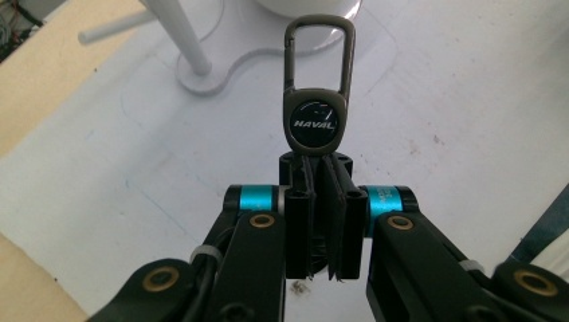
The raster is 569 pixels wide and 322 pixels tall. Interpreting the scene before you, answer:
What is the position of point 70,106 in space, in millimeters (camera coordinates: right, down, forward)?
(-238, -61, 321)

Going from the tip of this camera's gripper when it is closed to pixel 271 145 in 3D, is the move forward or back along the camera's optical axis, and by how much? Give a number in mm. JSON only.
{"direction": "forward", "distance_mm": 224}

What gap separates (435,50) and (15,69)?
0.497m

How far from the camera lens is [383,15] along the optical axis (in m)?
0.356

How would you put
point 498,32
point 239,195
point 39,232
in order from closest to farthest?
point 239,195, point 39,232, point 498,32

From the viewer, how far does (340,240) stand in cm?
8.2

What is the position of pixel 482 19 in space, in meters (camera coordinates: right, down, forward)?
(0.251, -0.180, 0.366)

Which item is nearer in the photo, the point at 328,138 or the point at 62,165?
the point at 328,138

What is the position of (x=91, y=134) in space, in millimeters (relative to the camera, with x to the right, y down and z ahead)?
(-215, -29, 322)

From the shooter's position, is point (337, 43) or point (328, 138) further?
point (337, 43)

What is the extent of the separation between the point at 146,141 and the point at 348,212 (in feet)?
0.995

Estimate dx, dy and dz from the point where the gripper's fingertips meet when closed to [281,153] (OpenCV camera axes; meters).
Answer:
(-0.014, -0.016, 0.224)

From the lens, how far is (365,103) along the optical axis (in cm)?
34.8

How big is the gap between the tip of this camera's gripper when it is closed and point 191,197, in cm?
24.5

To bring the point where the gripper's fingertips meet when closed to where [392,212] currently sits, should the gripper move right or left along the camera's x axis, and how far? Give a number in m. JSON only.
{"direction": "right", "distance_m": 0.019}

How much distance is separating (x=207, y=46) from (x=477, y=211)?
0.373 m

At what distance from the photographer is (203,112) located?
0.333m

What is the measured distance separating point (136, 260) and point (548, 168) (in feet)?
1.660

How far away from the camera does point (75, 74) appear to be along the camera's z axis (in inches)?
13.05

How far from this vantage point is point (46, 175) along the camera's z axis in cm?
31.6

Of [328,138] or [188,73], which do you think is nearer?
[328,138]

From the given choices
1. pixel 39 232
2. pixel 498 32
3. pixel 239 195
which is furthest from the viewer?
pixel 498 32

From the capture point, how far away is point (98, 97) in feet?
1.064

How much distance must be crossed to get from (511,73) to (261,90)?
1.041ft

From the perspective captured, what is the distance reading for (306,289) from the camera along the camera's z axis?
13.07 inches

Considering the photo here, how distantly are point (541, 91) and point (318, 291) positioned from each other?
1.227ft

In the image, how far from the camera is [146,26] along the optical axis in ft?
1.091
